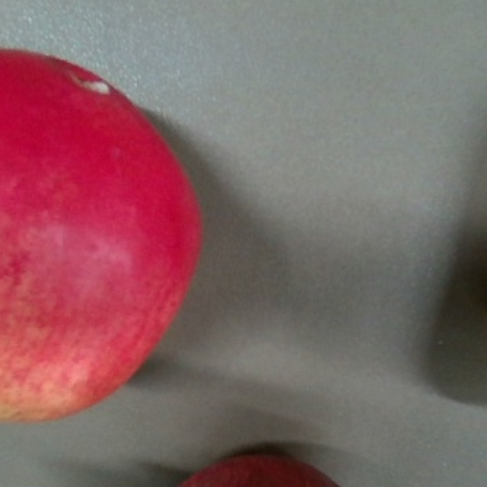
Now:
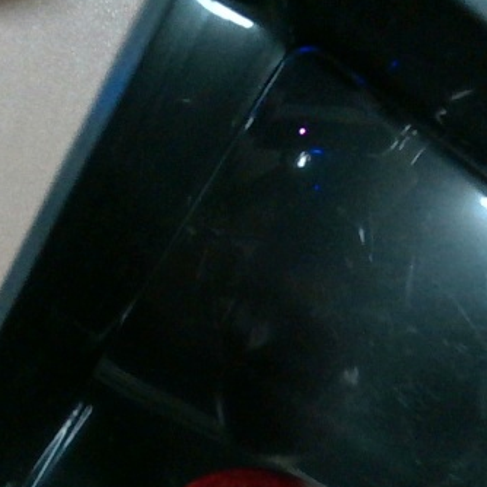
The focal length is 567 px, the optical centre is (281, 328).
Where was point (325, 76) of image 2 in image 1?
out of view
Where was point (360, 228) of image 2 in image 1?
out of view
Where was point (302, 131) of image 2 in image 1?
out of view
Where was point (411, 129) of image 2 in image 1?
out of view
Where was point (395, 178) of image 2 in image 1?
out of view
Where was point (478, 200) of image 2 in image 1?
out of view
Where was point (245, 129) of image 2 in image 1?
out of view
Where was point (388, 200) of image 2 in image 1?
out of view
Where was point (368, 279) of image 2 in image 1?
out of view
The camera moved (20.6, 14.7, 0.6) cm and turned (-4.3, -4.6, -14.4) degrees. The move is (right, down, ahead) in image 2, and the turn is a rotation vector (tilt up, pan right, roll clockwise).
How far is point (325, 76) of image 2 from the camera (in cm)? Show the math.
Match in image 1: out of view, so can't triangulate
Estimated depth ≈ 17.5 cm
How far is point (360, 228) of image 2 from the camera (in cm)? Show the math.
Match in image 1: out of view, so can't triangulate
Estimated depth ≈ 19.0 cm
